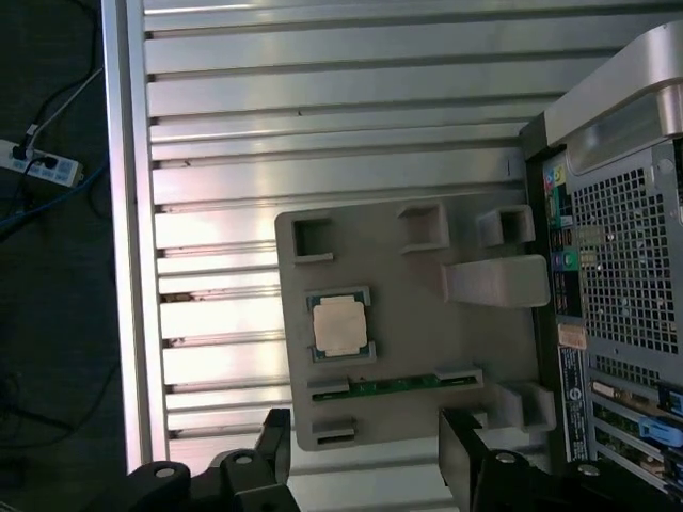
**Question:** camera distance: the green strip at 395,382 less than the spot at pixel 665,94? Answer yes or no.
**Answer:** No

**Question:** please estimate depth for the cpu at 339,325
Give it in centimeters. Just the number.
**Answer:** 35.2

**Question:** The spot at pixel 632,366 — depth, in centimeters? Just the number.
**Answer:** 27.3

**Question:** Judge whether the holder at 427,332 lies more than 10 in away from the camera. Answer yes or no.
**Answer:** Yes

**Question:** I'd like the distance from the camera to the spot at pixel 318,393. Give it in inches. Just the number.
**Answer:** 13.4

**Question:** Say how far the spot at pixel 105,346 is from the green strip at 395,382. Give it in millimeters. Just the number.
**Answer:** 1069

